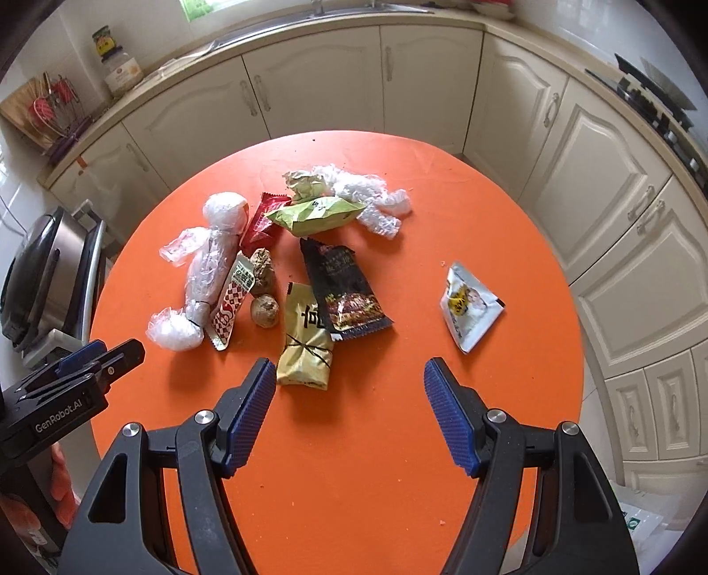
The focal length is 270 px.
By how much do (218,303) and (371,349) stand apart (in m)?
0.132

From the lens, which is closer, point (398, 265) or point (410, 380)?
point (410, 380)

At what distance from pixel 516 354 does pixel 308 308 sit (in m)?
0.166

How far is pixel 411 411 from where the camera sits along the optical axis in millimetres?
177

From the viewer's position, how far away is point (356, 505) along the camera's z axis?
15.0cm

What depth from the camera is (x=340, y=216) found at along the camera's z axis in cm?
21.4

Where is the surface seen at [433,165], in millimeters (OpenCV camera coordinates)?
(96, -142, 275)

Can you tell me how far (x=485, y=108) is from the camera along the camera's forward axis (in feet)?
2.672

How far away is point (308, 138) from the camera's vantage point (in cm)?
32.2

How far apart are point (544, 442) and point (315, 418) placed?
0.520 feet

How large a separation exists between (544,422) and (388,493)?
5.19 inches

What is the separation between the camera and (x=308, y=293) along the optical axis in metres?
0.197

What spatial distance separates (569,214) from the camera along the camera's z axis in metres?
0.662

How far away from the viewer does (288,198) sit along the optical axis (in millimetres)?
269

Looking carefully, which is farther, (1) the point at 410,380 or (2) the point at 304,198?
(2) the point at 304,198

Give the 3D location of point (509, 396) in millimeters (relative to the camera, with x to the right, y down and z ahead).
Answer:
(122, 81, 170)

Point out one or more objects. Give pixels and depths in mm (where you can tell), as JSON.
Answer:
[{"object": "round orange table", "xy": [439, 444]}, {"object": "checkered wrapper", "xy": [230, 310], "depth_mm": 207}]
